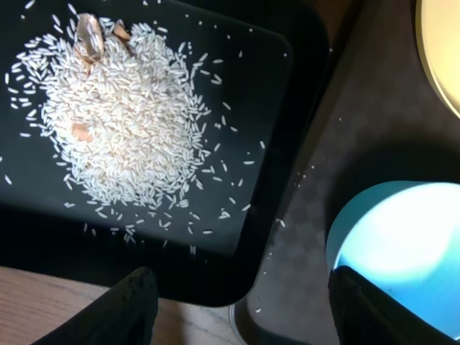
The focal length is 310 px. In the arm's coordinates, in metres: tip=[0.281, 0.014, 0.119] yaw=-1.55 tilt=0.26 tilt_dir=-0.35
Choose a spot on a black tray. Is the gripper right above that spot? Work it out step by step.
Black tray: at (7, 225)
Where the gripper would land: (223, 182)
Error right in the image ≈ -0.148 m
Error up in the image ≈ -0.030 m
Image right, in the arm's axes = (cos(yaw), sin(yaw)) = (cos(-1.55), sin(-1.55)) = (0.021, -1.000)
Image up, in the arm's axes = (-sin(yaw), cos(yaw)) = (1.000, 0.021)
Move = error right × image right + error up × image up = -0.148 × (0.021, -1.000) + (-0.030) × (1.000, 0.021) = (-0.033, 0.147) m
Target = tip + move = (0.281, 0.014) + (-0.033, 0.147) = (0.248, 0.161) m
Length of the move = √((-0.033)² + 0.147²) = 0.151 m
Lined up (within 0.02 m)? 0.151 ≥ 0.02, so no
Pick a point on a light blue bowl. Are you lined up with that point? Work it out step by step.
Light blue bowl: at (421, 235)
Where the gripper would land: (223, 182)
Error right in the image ≈ 0.153 m
Error up in the image ≈ -0.043 m
Image right, in the arm's axes = (cos(yaw), sin(yaw)) = (cos(-1.55), sin(-1.55)) = (0.021, -1.000)
Image up, in the arm's axes = (-sin(yaw), cos(yaw)) = (1.000, 0.021)
Move = error right × image right + error up × image up = 0.153 × (0.021, -1.000) + (-0.043) × (1.000, 0.021) = (-0.040, -0.154) m
Target = tip + move = (0.281, 0.014) + (-0.040, -0.154) = (0.241, -0.140) m
Length of the move = √((-0.040)² + (-0.154)²) = 0.159 m
Lined up (within 0.02 m)? 0.159 ≥ 0.02, so no
